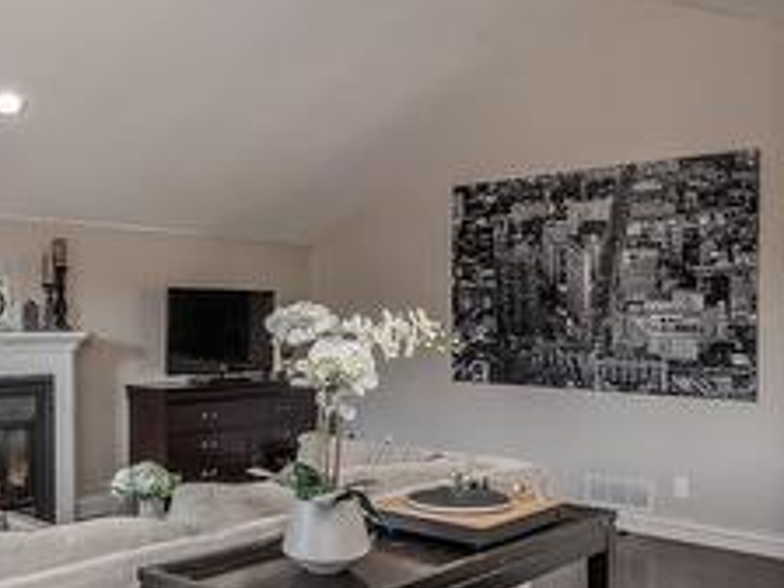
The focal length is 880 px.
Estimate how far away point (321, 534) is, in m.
2.027
